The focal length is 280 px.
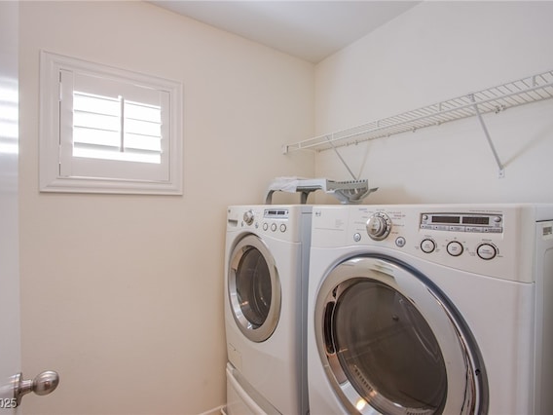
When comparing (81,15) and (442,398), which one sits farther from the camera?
(81,15)

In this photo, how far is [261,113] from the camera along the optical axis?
2018mm

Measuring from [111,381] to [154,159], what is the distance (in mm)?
1218

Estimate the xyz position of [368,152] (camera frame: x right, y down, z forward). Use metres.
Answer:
(0.61, -0.37, 1.88)

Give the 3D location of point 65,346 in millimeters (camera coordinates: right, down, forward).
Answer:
(-1043, 686, 1384)

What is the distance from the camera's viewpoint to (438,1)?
4.97ft

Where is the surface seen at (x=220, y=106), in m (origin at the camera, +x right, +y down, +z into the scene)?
(-0.37, -0.66, 1.84)

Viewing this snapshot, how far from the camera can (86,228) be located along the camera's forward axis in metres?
1.43

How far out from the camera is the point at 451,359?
731mm

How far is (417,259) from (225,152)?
138 cm

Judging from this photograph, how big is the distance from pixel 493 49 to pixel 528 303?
124 centimetres

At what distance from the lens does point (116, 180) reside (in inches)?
59.0

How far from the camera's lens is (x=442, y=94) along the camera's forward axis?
149cm

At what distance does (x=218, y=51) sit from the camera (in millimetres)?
1842

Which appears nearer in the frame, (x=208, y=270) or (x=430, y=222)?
(x=430, y=222)

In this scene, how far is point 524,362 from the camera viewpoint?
65 cm

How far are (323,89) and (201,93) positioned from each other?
3.22ft

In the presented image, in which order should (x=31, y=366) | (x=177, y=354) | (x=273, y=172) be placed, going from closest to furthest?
1. (x=31, y=366)
2. (x=177, y=354)
3. (x=273, y=172)

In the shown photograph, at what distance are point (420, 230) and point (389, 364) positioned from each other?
0.51 meters

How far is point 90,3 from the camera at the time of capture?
1.45m

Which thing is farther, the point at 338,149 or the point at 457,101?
the point at 338,149

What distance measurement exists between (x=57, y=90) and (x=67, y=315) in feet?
3.63

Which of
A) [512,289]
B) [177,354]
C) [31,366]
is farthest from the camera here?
[177,354]
